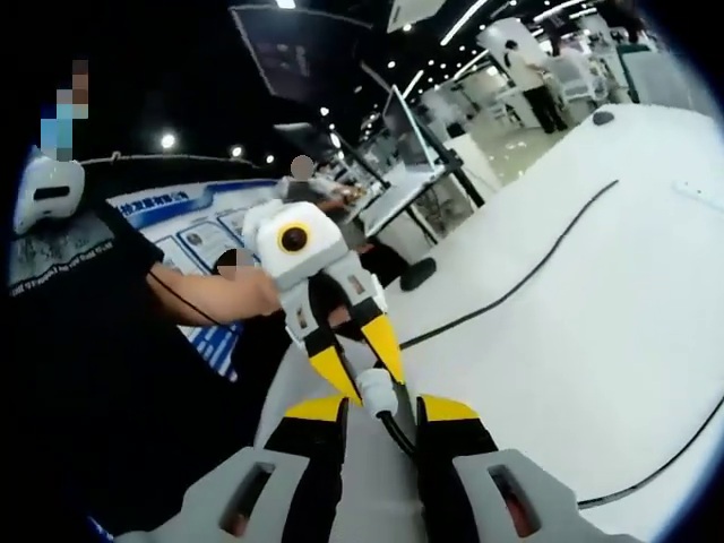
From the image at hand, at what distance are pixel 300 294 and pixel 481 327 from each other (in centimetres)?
25.2

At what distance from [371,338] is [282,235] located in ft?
0.340

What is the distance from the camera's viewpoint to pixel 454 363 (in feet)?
0.996

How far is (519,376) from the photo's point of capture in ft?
0.713

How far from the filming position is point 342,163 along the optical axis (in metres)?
4.017

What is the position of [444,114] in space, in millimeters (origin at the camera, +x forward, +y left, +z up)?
(4128, -1546, 3639)

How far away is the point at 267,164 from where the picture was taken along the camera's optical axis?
3.417 m

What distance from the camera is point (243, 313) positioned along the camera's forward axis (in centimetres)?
35.9

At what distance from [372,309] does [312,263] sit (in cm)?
6.4

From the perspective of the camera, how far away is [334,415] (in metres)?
0.083

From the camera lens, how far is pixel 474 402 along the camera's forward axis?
0.778 ft

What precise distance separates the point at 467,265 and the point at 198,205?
2410 millimetres

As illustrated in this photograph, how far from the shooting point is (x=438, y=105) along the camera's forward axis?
159.68 inches

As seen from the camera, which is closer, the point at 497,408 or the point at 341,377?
the point at 341,377

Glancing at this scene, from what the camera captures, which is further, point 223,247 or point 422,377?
point 223,247

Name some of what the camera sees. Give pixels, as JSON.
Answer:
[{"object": "thin black cable", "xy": [394, 429]}]

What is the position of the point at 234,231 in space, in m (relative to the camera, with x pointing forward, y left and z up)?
(2.055, 1.369, 0.500)

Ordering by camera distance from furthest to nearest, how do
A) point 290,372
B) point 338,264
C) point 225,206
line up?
point 225,206, point 290,372, point 338,264
